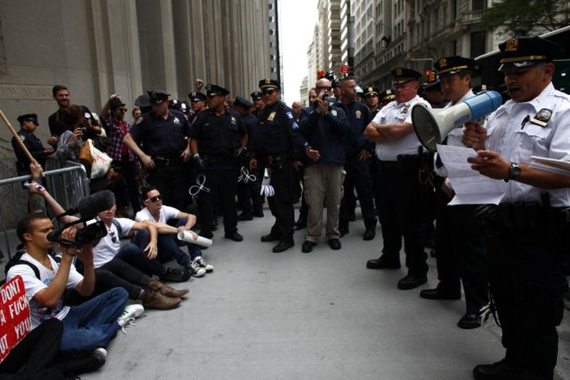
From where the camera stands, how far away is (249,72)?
37.2m

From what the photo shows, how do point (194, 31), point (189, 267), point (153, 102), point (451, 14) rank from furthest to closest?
1. point (451, 14)
2. point (194, 31)
3. point (153, 102)
4. point (189, 267)

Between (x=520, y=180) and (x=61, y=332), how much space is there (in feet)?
9.94

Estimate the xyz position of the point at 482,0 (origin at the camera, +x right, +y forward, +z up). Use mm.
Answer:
(18102, 38995, 17364)

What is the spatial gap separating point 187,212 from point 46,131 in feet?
9.44

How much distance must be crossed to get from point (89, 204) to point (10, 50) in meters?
5.94

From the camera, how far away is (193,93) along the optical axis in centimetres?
931

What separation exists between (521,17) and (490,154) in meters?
27.7

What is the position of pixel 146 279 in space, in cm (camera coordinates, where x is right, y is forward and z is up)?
(-131, 403, -85)

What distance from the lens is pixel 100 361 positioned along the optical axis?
10.0 ft

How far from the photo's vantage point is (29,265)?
3008 millimetres

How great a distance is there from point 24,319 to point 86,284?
0.56 metres

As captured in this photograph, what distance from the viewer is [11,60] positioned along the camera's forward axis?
7113mm

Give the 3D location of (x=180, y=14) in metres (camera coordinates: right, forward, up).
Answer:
(-3.71, 15.01, 6.21)

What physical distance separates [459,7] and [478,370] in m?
44.5

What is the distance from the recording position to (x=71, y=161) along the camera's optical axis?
5050 mm

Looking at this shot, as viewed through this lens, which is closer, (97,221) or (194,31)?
(97,221)

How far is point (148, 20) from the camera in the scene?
1222 cm

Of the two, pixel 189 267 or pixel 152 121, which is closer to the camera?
pixel 189 267

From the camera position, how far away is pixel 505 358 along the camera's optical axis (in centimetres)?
279

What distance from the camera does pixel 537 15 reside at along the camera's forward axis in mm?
23803

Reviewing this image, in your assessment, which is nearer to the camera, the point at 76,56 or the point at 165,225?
the point at 165,225

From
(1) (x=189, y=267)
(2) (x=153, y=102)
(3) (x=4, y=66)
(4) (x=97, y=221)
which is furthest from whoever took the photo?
(3) (x=4, y=66)
